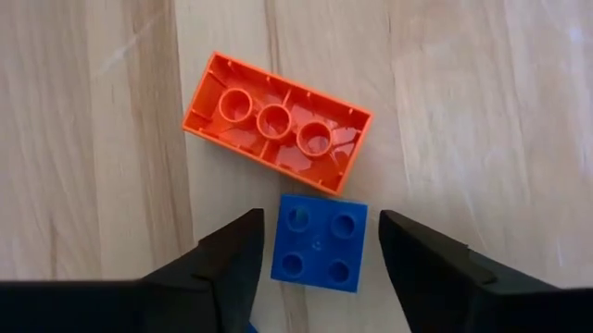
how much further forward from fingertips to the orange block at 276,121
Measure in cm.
1.7 centimeters
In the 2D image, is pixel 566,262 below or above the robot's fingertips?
Below
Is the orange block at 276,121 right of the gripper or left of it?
Left
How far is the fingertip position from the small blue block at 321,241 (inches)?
0.3 inches
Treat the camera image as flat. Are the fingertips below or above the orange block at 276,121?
Below
